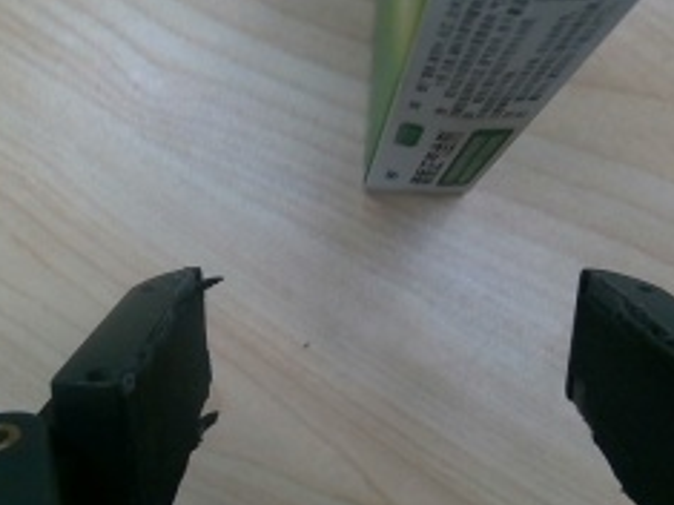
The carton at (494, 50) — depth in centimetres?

9.3 cm

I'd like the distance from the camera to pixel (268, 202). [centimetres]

16.0 cm

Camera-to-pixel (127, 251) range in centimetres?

15.5 cm

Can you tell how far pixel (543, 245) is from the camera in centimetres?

16.4 cm

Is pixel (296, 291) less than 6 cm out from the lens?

Nope

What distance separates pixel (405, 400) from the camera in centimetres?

15.3 cm

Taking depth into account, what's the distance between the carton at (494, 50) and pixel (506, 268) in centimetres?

8.0 cm

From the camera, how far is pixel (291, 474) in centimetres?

14.7 cm

